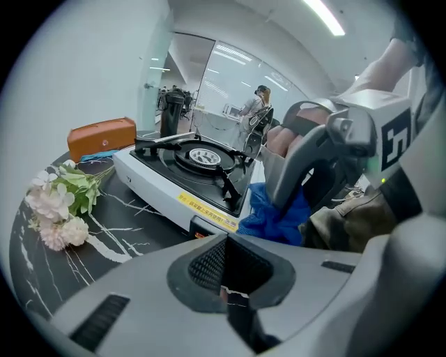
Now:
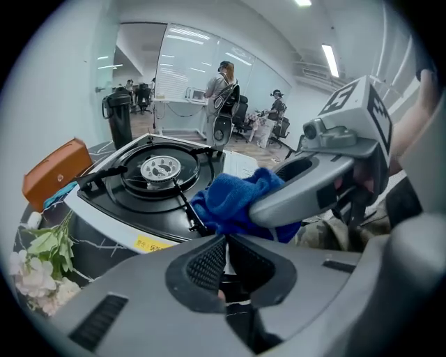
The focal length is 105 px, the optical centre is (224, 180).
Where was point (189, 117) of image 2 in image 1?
[222, 131]
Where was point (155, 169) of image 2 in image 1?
[199, 157]
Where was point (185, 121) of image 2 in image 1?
[218, 134]
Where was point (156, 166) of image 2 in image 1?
[200, 155]
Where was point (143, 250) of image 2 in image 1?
[183, 203]
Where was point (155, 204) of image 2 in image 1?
[198, 177]
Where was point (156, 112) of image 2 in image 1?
[194, 120]
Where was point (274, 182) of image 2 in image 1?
moved
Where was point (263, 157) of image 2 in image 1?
hidden
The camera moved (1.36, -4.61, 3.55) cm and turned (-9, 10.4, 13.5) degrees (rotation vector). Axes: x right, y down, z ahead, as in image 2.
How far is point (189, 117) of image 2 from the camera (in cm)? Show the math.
In image 1: (222, 131)
Lens distortion: too large to triangulate
Depth by eye: about 215.0 cm
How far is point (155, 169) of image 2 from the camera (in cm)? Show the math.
In image 1: (199, 157)
Lens distortion: too large to triangulate
Depth by eye: about 16.3 cm
